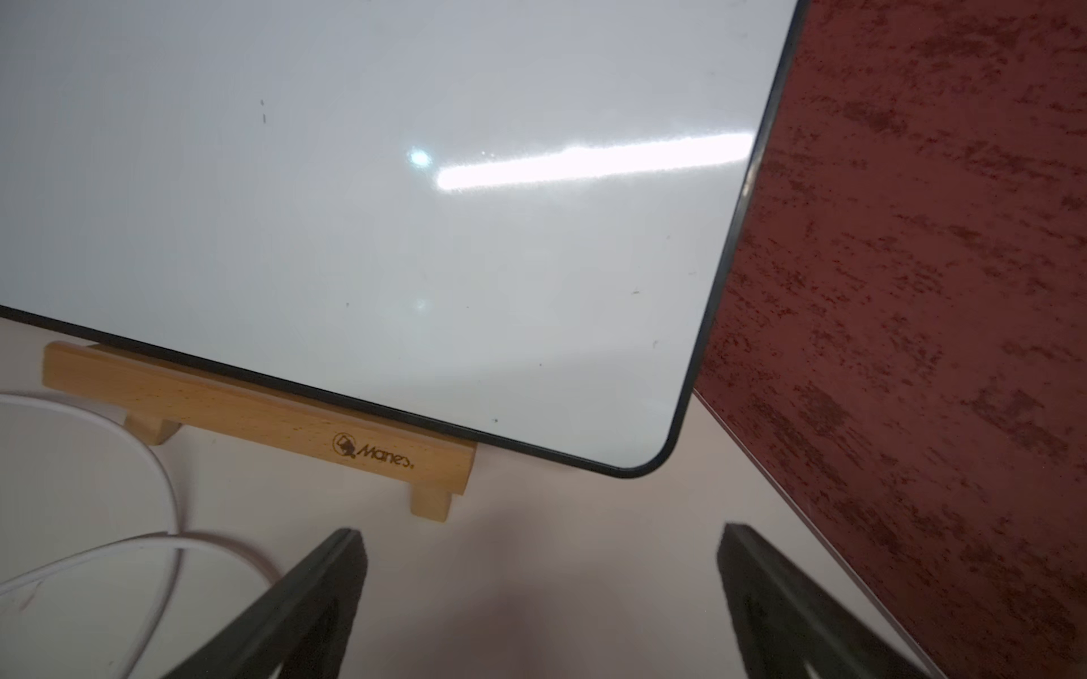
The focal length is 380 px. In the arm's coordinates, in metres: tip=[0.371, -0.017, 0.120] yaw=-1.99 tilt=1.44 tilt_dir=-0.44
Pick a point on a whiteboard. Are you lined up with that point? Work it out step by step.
Whiteboard: pixel (405, 210)
Spot straight below the gripper: below the picture
Offset right in the picture ≈ -0.069 m
Offset up in the picture ≈ 0.125 m
Picture right, in the arm's axes = (cos(yaw), sin(yaw)) = (cos(-1.99), sin(-1.99)) = (-0.407, -0.913)
Picture up, in the arm's axes = (-sin(yaw), cos(yaw)) = (0.913, -0.407)
Move = offset right × picture right + offset up × picture up = -0.069 × (-0.407, -0.913) + 0.125 × (0.913, -0.407) = (0.142, 0.012) m
Goal = tip + move = (0.371, -0.017) + (0.142, 0.012) = (0.513, -0.005) m
Distance to move = √(0.142² + 0.012²) = 0.143 m
Lined up (within 0.02 m)? 0.143 ≥ 0.02, so no
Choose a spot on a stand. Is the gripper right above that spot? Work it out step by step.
Stand: pixel (167, 394)
Spot straight below the gripper: below the picture
Offset right in the picture ≈ -0.157 m
Offset up in the picture ≈ 0.073 m
Picture right, in the arm's axes = (cos(yaw), sin(yaw)) = (cos(-1.99), sin(-1.99)) = (-0.407, -0.913)
Picture up, in the arm's axes = (-sin(yaw), cos(yaw)) = (0.913, -0.407)
Move = offset right × picture right + offset up × picture up = -0.157 × (-0.407, -0.913) + 0.073 × (0.913, -0.407) = (0.131, 0.114) m
Goal = tip + move = (0.371, -0.017) + (0.131, 0.114) = (0.502, 0.097) m
Distance to move = √(0.131² + 0.114²) = 0.174 m
Lined up (within 0.02 m)? 0.174 ≥ 0.02, so no
